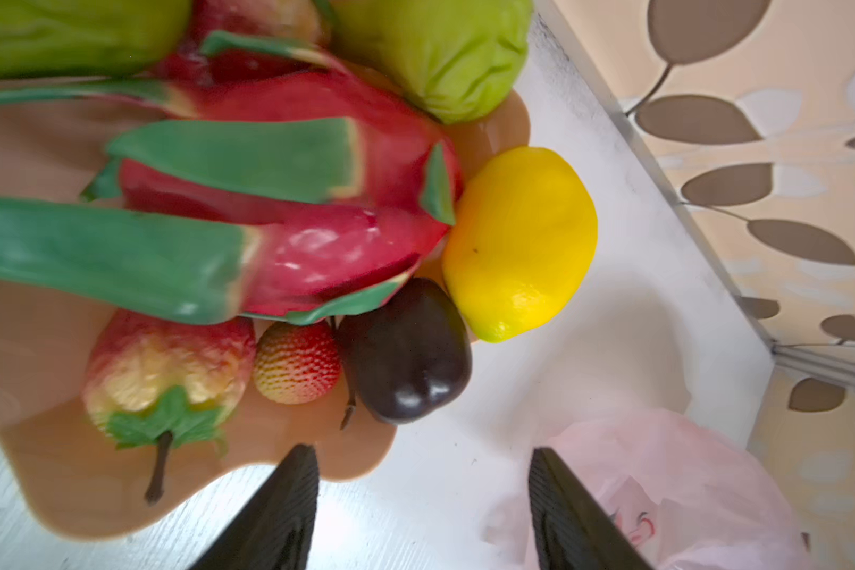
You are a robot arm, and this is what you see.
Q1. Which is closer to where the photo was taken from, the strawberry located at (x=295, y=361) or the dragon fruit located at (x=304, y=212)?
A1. The dragon fruit

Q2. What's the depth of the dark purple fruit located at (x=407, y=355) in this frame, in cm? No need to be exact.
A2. Approximately 14 centimeters

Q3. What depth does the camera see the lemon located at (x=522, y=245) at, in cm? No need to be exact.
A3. Approximately 14 centimeters

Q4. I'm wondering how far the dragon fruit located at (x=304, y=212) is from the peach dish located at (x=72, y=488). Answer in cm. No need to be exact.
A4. Approximately 12 centimeters

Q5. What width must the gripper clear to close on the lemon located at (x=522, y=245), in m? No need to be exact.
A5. Approximately 0.07 meters

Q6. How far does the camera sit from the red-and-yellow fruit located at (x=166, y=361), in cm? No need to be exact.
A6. Approximately 11 centimeters

